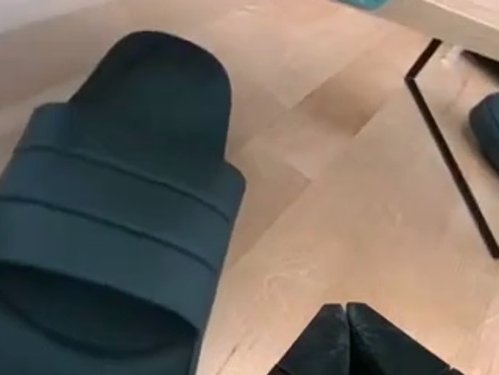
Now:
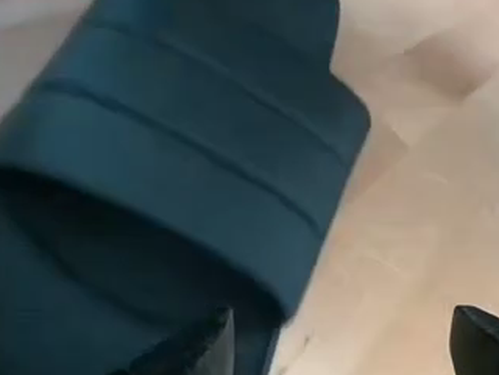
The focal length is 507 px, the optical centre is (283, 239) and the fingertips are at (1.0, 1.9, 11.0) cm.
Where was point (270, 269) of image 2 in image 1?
[174, 300]
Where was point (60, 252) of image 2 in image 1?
[28, 315]
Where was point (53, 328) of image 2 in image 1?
[27, 368]
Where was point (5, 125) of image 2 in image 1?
out of view
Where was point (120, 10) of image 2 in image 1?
[44, 135]
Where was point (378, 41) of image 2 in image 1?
[278, 96]
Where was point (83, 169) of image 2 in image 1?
[33, 254]
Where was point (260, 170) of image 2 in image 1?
[162, 233]
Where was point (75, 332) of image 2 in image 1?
[43, 368]
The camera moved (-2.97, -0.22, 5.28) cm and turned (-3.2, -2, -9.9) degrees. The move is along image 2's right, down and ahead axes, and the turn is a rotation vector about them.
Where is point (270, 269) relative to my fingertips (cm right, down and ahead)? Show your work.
Same point in image 1: (174, 300)
Lens distortion: small
Without the rotation = (174, 300) rotated by (3.2, 2, 9.9) degrees = (186, 253)
Parallax in x = 186 - 270 = -84 px
Pixels from centre = 186 - 283 = -97 px
Depth = (focal length * move right - pixels from centre * move ahead) / parallax = (507 * (-2.97) - (-97) * 5.28) / (-84) = (-1505.79 - (-512.16)) / (-84) = -993.63 / (-84) = 11.8 cm
Right of the camera = (x - centre x) * depth / focal length = (270 - 283) * 11.8 / 507 = -0.3 cm
Down from the camera = (y - centre y) * depth / focal length = (269 - 239) * 11.8 / 507 = 0.7 cm
Offset = (right, down, depth) - fingertips = (-0.3, 0.7, 11.8) - (1.0, 1.9, 11.0) = (-1.3, -1.2, 0.8) cm
Between the fingers? maybe
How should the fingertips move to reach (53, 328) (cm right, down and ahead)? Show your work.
Same point in image 1: (27, 368)
Lens distortion: small
Without the rotation = (27, 368) rotated by (3.2, 2, 9.9) degrees = (36, 294)
Parallax in y = 294 - 328 = -34 px
Pixels from centre = 294 - 239 = 55 px
Depth = (focal length * move down - pixels from centre * move ahead) / parallax = (507 * (-0.22) - 55 * 5.28) / (-34) = (-111.54 - 290.4) / (-34) = -401.94 / (-34) = 11.8 cm
Right of the camera = (x - centre x) * depth / focal length = (53 - 283) * 11.8 / 507 = -5.4 cm
Down from the camera = (y - centre y) * depth / focal length = (328 - 239) * 11.8 / 507 = 2.1 cm
Offset = (right, down, depth) - fingertips = (-5.4, 2.1, 11.8) - (1.0, 1.9, 11.0) = (-6.4, 0.2, 0.8) cm
Between the fingers? no
